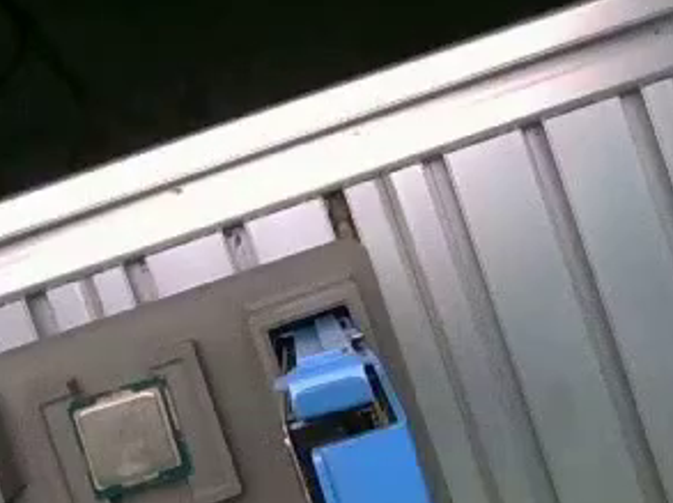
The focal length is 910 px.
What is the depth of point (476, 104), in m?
0.35
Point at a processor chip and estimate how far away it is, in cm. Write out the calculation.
Location: (125, 428)
Edge pixels: (115, 391), (143, 486)
Span in pixels = √((143 - 115)² + (486 - 391)²) = 99 px
Real span ≈ 3.6 cm
Depth = focal length × real span / span in pixels = 910 × 3.6 / 99 = 33.1 cm
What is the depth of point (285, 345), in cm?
31.1
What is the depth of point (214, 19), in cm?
118.4
